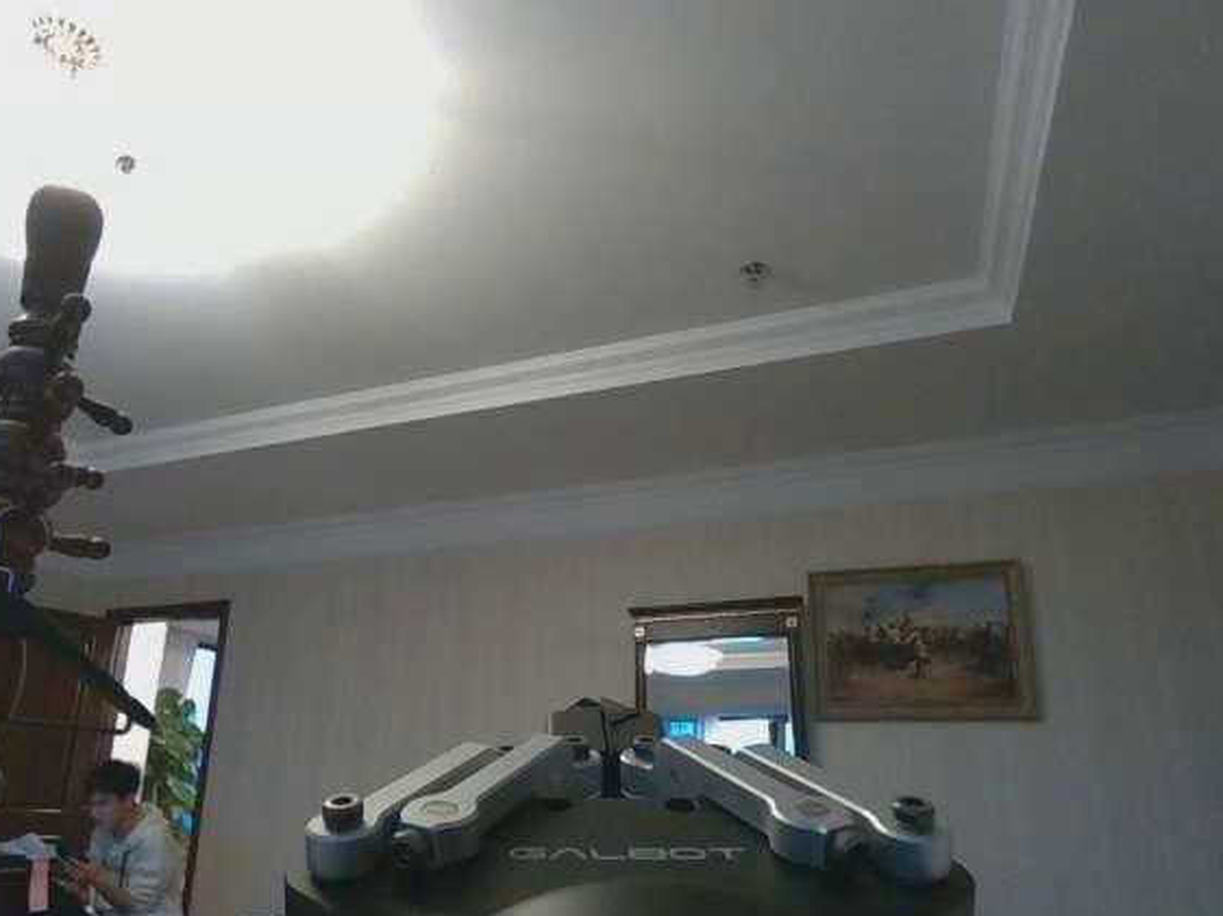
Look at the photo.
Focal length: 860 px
[request] For my lab report, what is the width of the painting @ column 917, row 640?
a: 1.5 feet
b: 4.4 feet
c: 2.6 feet
[reply] c
